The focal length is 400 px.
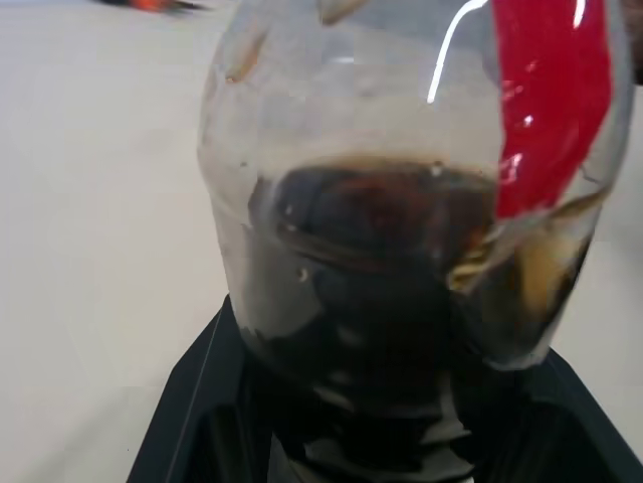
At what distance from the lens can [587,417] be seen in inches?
2.51

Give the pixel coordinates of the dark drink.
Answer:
(387, 283)

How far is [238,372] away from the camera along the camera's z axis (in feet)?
0.215

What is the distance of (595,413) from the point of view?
0.214ft

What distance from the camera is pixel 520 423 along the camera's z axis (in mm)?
67

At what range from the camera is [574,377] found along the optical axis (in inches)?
2.82
